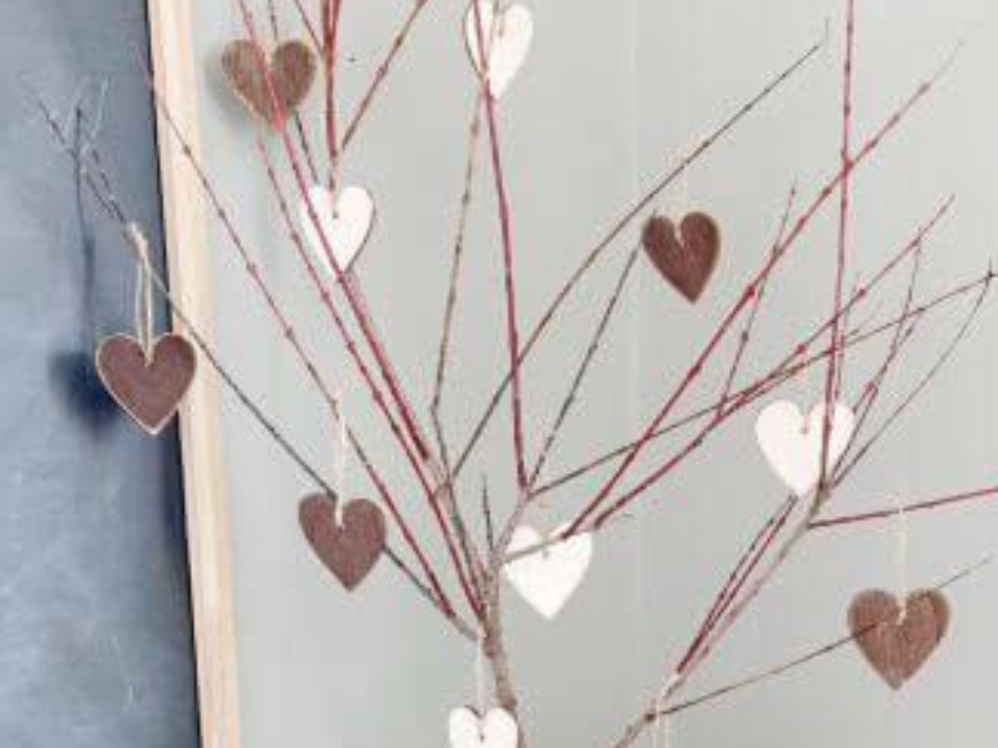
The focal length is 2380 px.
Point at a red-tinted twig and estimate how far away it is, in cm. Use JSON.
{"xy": [294, 343], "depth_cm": 129.7}
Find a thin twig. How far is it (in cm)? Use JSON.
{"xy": [469, 152], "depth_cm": 138.3}
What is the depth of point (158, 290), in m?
1.34
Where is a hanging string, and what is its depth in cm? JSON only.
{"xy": [143, 290], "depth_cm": 133.4}
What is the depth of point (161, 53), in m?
1.32
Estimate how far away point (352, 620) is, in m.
1.47
